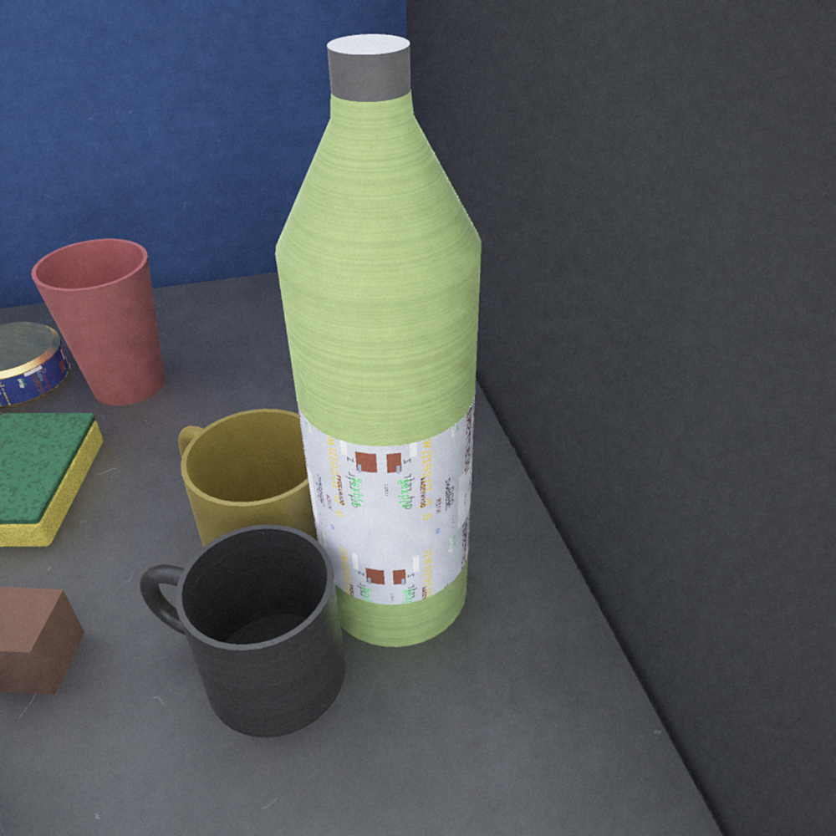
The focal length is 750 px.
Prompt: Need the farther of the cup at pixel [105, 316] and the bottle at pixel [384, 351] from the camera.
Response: The cup.

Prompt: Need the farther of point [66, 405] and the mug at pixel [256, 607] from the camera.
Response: Point [66, 405].

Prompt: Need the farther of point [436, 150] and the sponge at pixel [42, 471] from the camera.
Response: Point [436, 150].

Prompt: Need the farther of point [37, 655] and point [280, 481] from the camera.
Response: Point [280, 481].

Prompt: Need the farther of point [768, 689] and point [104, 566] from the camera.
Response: Point [104, 566].

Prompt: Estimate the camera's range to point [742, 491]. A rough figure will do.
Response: 30 cm.

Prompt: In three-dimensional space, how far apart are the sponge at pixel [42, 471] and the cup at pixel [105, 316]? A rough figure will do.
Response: 12 cm.

